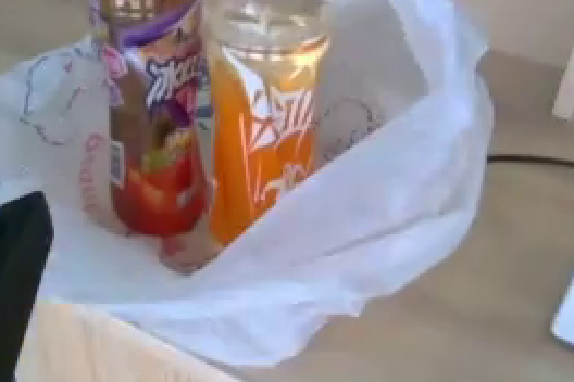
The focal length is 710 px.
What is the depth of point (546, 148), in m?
0.559
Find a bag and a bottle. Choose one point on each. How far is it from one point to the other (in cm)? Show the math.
Bag: at (370, 222), depth ≈ 31.9 cm
Bottle: at (268, 3), depth ≈ 31.4 cm
Gap across the image ≈ 10.7 cm
Depth gap = 31.9 − 31.4 = 0.5 cm
Distance = √(gap across the image² + depth gap²) = √(10.7² + 0.5²) = 10.7 cm
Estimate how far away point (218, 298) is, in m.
0.315
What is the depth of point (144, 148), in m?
0.404
